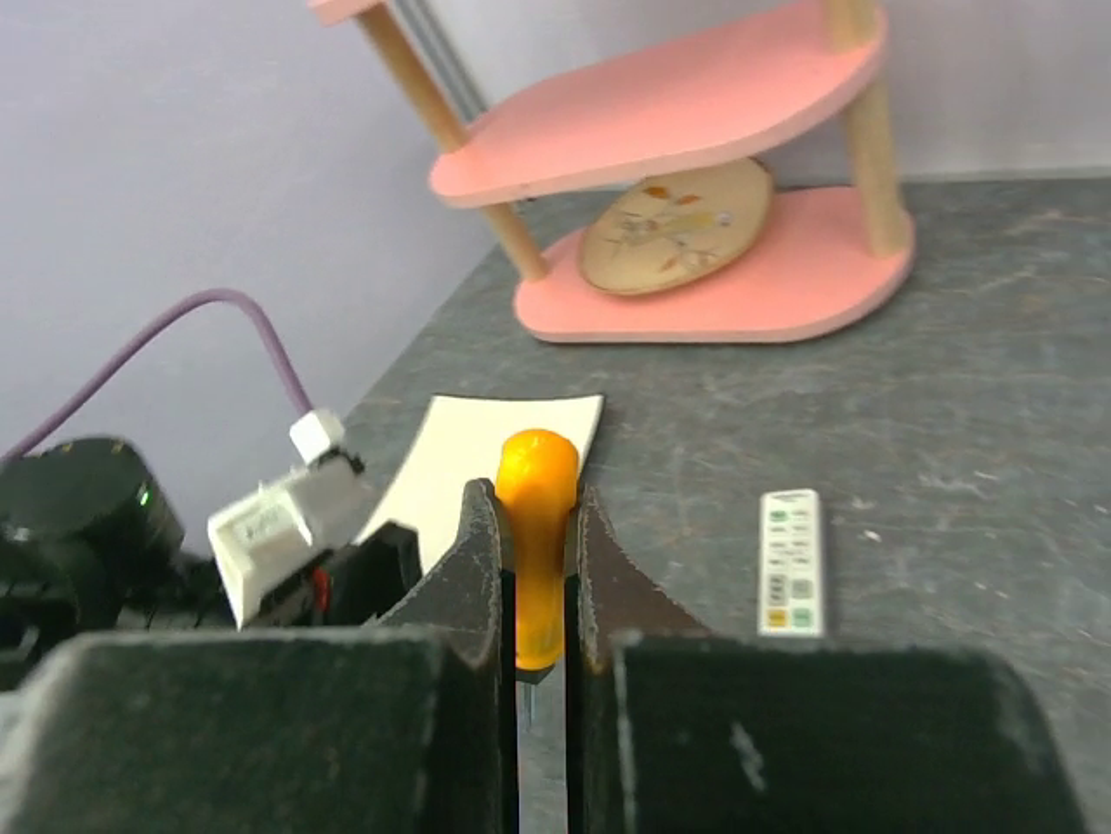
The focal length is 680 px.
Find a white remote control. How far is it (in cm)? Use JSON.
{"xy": [792, 572], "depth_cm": 41.1}
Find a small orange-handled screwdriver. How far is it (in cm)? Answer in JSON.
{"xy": [539, 473], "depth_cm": 12.5}
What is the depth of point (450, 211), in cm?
93.8
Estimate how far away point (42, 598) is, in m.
0.287
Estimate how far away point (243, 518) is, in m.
0.274
